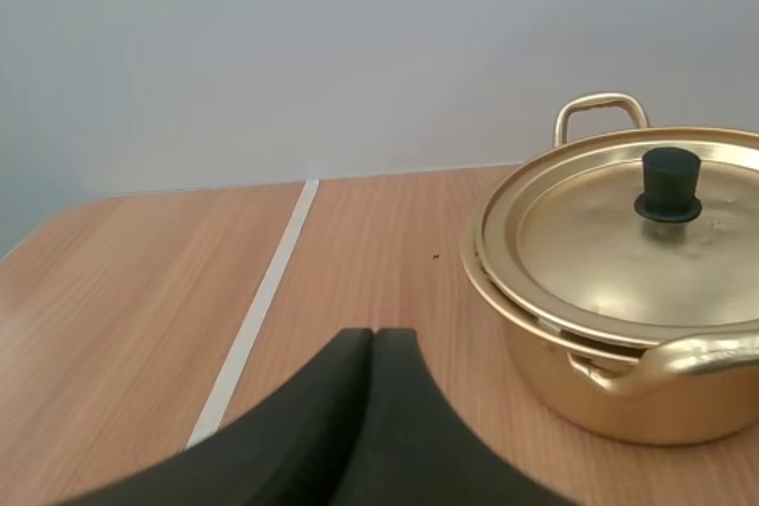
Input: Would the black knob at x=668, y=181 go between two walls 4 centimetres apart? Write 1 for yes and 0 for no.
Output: 1
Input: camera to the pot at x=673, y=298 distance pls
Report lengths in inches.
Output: Approximately 8.9 inches.
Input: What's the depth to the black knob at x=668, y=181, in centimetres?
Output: Approximately 25.4 centimetres.
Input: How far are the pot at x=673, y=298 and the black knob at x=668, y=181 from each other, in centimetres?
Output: Approximately 5.3 centimetres.
